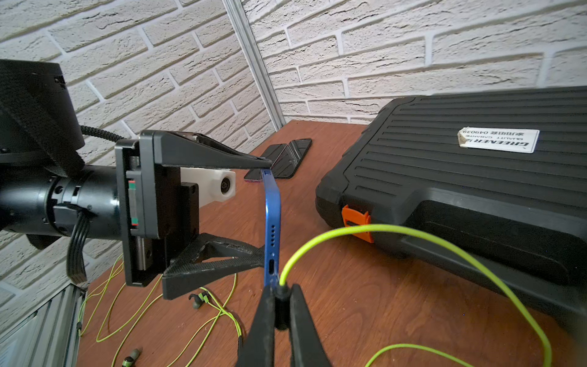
### Any idea how far the spot at (262, 88) is from the spot at (95, 261) (centimetres)?
65.8 cm.

### For this image, determine the depth of the spot at (262, 88). Use centimetres.
71.2 cm.

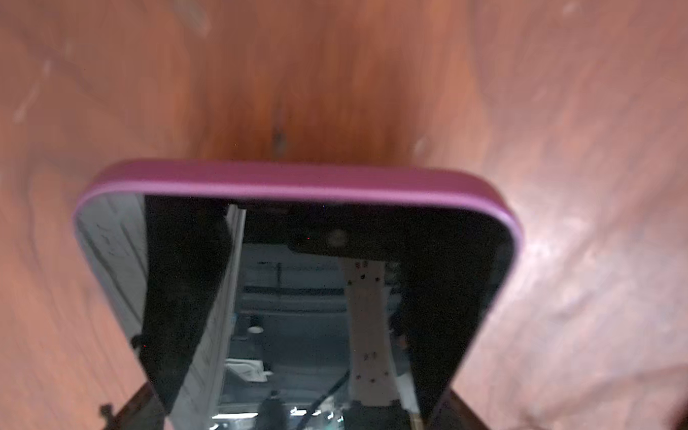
### Any idea how far the spot at (637, 285) is from the spot at (590, 154) (centimetres)?
3.9 cm.

### For this image, determine the depth of the spot at (569, 101). Use centimetres.
7.2 cm.

